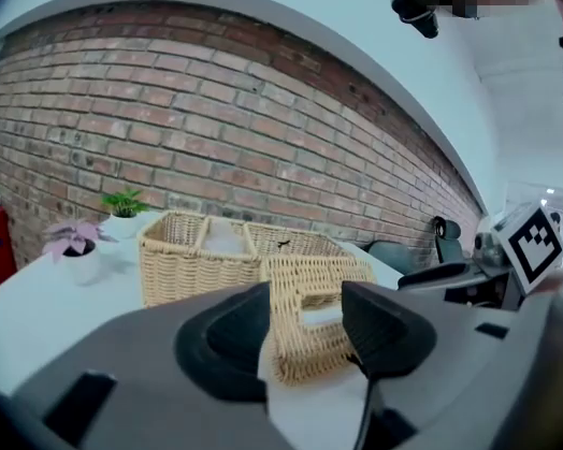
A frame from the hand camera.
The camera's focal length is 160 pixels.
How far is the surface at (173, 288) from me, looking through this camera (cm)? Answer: 16.7 centimeters.
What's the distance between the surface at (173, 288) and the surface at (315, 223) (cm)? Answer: Straight line: 49.7 centimeters.
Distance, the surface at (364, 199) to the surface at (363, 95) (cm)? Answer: Approximately 44.6 centimeters.
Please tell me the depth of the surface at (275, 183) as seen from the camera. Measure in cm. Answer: Roughly 50.7 centimeters from the viewpoint.
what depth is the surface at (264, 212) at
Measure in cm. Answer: I'd estimate 52.7 centimeters.
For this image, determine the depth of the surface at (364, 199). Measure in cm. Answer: Maybe 62.5 centimeters.
